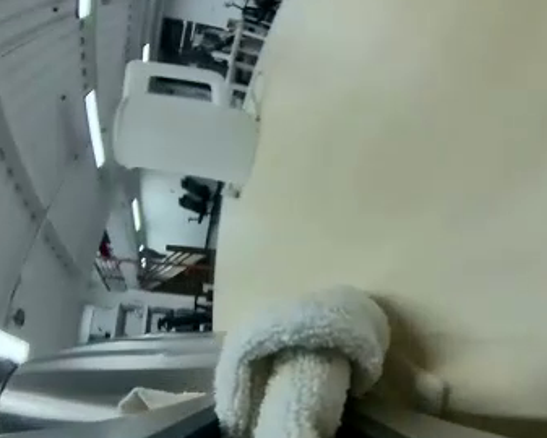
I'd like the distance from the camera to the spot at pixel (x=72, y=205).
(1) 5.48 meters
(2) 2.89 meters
(2)

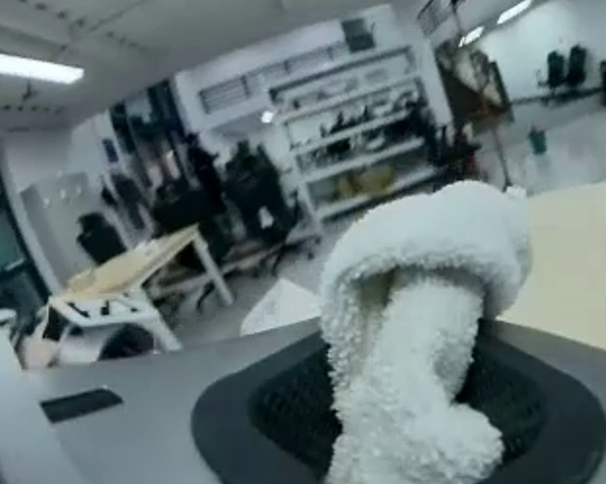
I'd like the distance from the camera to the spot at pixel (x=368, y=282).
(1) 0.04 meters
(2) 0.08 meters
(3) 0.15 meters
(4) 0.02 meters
(2)

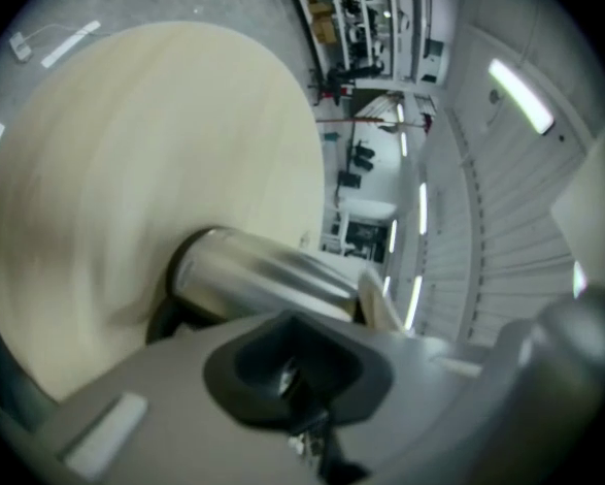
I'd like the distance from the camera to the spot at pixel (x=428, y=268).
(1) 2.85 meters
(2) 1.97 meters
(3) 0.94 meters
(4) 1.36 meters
(1)

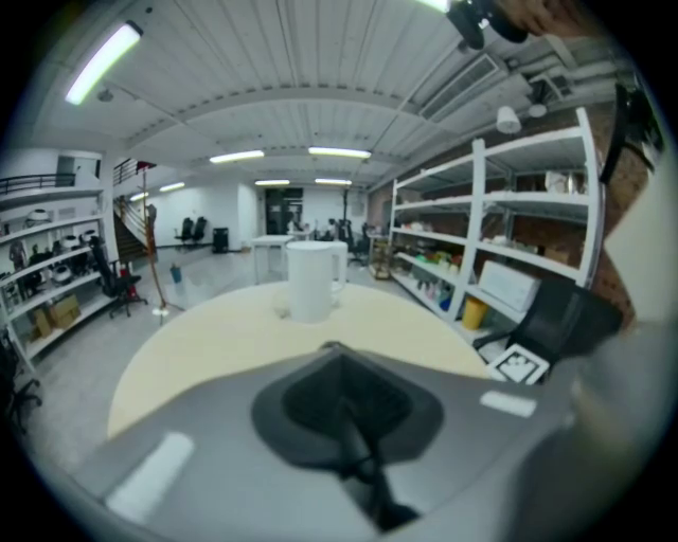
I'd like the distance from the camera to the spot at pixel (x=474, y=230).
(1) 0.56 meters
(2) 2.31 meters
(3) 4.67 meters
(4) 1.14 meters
(4)

